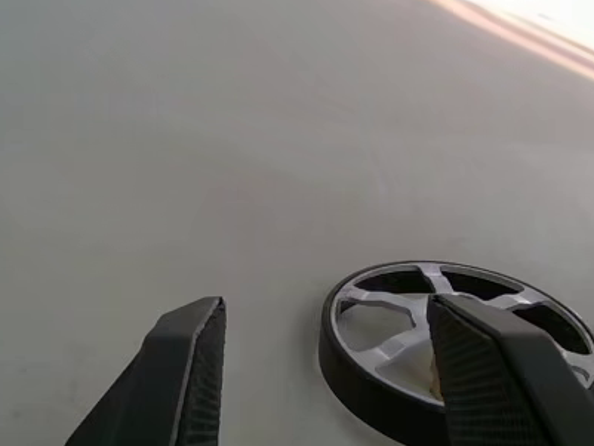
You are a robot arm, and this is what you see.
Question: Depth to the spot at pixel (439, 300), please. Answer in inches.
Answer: 4.0in from the camera.

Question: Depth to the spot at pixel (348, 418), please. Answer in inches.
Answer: 7.1in from the camera.

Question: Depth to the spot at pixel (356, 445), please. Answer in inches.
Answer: 6.8in from the camera.

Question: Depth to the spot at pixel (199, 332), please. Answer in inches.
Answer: 3.2in from the camera.

